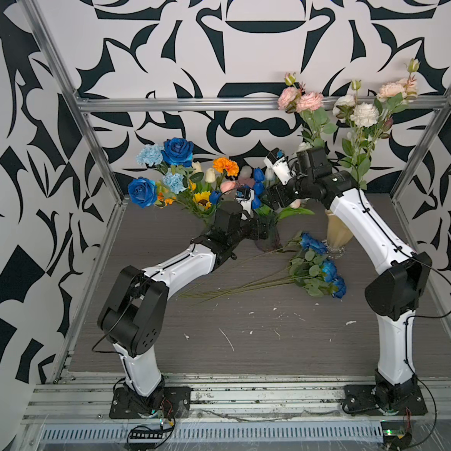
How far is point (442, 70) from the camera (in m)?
0.90
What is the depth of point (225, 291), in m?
0.94
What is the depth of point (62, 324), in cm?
88.9
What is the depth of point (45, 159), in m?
0.83
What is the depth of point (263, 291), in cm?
95.1
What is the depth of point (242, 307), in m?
0.92
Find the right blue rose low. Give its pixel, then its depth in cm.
(328, 286), 93.2 cm
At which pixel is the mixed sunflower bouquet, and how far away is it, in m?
(169, 172), 0.668 m
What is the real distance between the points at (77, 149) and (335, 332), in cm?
101.9
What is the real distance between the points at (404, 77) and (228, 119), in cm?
54.2
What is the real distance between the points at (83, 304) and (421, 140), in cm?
131.9
